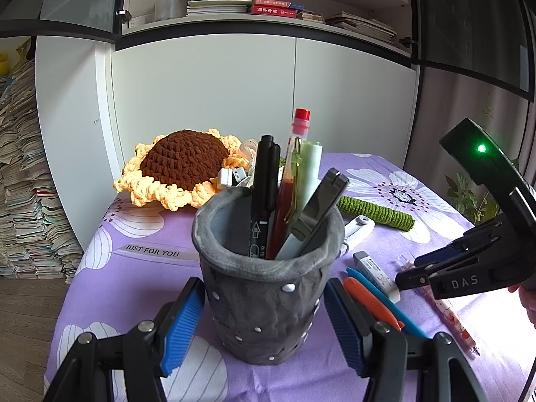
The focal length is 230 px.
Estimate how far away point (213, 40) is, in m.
0.441
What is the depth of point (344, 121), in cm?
67.5
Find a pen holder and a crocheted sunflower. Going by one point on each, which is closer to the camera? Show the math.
Pen holder: pixel (264, 303), depth ≈ 8.9 cm
Crocheted sunflower: pixel (176, 170), depth ≈ 26.1 cm
Comparison: 8.9 < 26.1
Closer to the camera: pen holder
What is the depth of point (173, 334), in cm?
7.3
